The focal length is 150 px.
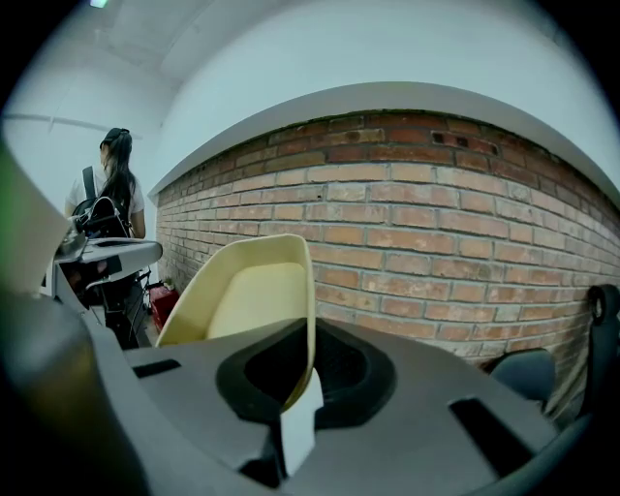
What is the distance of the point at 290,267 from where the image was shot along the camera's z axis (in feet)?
0.59

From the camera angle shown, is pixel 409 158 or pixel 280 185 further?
pixel 280 185

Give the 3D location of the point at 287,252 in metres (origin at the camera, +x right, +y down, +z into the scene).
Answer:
(-0.029, 0.007, 0.181)

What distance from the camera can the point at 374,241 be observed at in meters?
0.35

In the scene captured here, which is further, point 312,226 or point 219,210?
point 219,210

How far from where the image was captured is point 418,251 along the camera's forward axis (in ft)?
1.01

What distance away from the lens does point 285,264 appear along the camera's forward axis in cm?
18.5

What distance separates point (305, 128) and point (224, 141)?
324 millimetres

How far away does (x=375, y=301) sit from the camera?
1.161 feet

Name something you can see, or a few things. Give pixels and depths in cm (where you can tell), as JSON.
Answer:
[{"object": "container", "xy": [246, 300], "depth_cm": 15.7}, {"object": "person", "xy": [118, 160]}]

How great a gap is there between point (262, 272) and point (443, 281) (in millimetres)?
406

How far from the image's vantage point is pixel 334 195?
1.268ft

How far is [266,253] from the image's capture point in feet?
0.60

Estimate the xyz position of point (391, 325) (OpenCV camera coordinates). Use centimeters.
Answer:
(21.9, 21.4, 33.6)

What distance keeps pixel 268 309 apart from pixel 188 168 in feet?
3.21

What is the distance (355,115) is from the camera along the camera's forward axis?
342mm

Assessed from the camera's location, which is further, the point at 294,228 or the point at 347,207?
the point at 294,228

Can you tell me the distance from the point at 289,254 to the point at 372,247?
0.834ft
